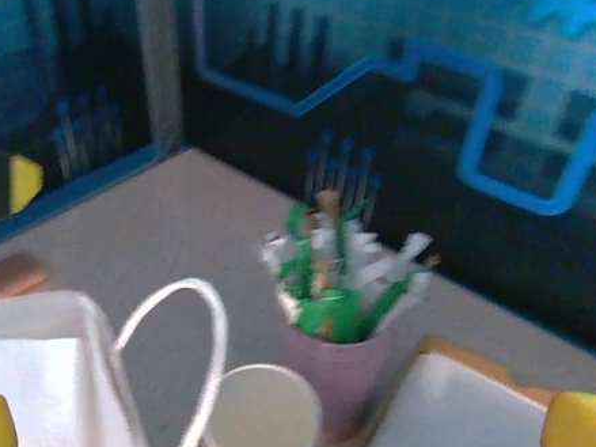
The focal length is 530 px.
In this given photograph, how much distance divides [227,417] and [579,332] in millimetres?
494

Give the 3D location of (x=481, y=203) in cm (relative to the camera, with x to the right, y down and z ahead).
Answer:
(23.3, -2.6, 68.9)

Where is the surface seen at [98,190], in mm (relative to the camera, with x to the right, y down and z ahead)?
(-338, -55, 881)

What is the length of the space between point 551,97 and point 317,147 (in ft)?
1.107

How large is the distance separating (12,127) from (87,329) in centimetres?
56.8

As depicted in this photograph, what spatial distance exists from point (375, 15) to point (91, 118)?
0.492m

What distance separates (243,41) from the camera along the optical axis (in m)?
0.809

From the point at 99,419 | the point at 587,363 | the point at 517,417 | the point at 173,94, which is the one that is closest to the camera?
the point at 99,419

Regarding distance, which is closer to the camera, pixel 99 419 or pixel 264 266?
pixel 99 419

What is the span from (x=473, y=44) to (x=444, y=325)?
34.0 centimetres

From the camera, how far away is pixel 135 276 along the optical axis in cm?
71.0

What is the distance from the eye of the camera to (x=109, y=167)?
3.075 feet

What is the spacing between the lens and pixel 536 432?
0.534 m

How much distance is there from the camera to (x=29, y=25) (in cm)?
71.5

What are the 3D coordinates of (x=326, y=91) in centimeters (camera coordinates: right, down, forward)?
(3.9, -18.6, 75.7)

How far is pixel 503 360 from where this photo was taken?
64.6 cm

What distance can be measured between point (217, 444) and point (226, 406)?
35 mm

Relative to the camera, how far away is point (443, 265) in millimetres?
769

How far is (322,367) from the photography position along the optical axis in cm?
46.7

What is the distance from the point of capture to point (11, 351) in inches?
12.12

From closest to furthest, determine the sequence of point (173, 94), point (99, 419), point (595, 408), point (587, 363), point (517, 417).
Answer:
point (595, 408) → point (99, 419) → point (517, 417) → point (587, 363) → point (173, 94)

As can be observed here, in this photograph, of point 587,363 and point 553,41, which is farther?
point 587,363
